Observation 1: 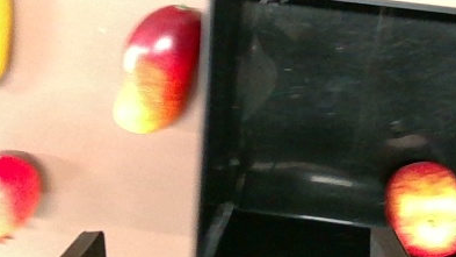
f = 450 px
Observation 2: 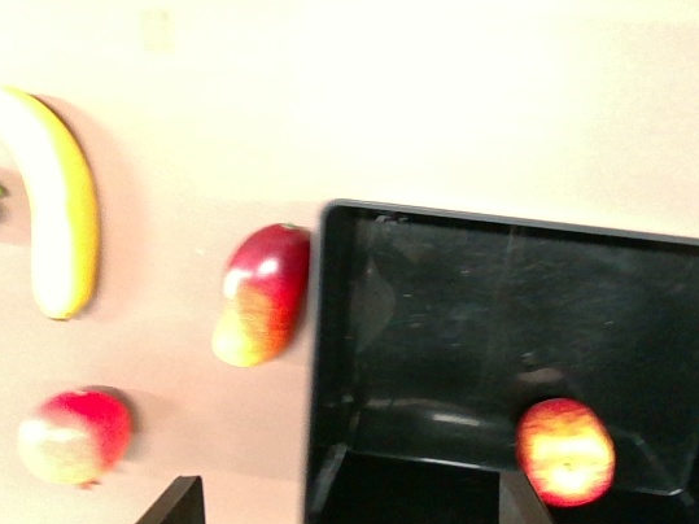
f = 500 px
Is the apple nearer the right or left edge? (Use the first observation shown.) right
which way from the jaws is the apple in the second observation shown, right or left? right
